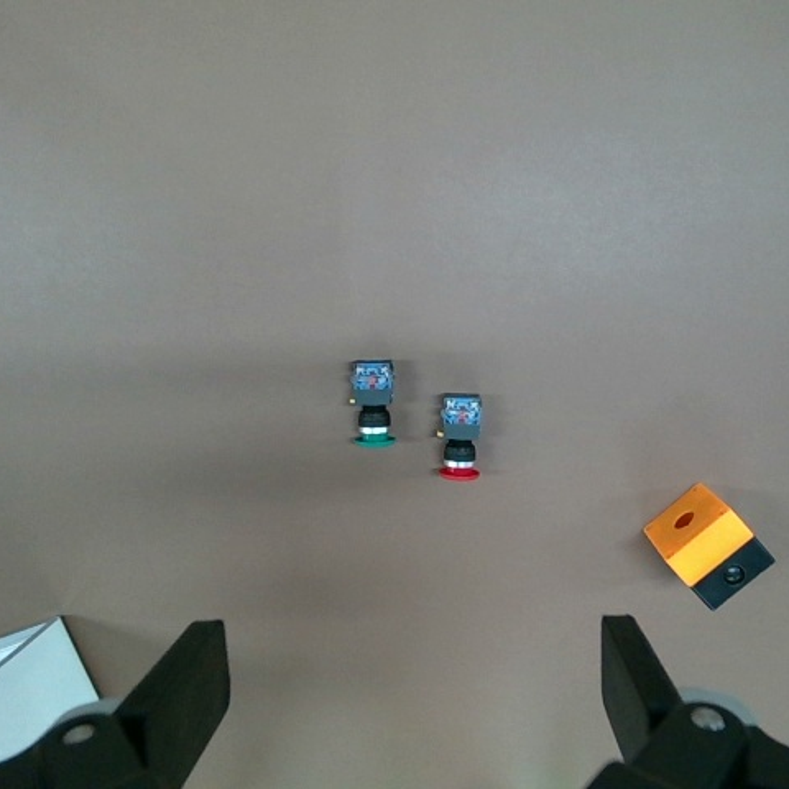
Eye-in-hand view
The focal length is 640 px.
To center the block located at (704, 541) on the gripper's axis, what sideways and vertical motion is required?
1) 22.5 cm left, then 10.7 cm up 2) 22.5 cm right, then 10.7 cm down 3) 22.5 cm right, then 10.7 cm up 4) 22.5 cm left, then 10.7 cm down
2
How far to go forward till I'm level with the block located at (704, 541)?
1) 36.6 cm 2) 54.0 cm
1
